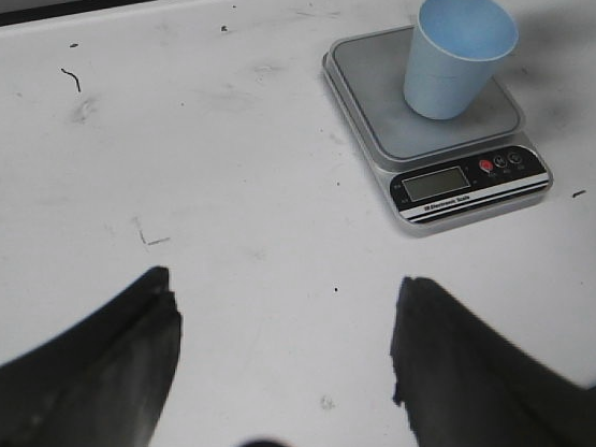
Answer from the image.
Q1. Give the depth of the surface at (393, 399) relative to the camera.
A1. It's about 14.4 in away.

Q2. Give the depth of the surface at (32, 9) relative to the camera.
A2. It's about 20.5 in away.

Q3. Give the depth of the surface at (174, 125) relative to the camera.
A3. It's about 18.5 in away.

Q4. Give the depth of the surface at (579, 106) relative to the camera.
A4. It's about 20.4 in away.

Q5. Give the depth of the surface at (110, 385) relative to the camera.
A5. It's about 3.3 in away.

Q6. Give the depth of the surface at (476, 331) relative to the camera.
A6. It's about 3.7 in away.

